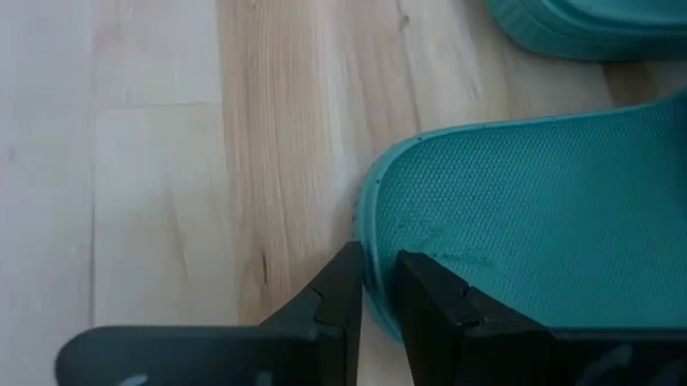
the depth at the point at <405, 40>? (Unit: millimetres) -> Estimated at 148 mm.
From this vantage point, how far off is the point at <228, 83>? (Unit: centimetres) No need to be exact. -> The depth is 13 cm.
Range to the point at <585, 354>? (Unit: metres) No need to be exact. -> Depth: 0.04 m.
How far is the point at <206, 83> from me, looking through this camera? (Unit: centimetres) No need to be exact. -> That's 13 cm.
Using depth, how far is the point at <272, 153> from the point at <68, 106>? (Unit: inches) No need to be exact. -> They're about 3 in apart.
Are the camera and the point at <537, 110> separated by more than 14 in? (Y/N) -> N.
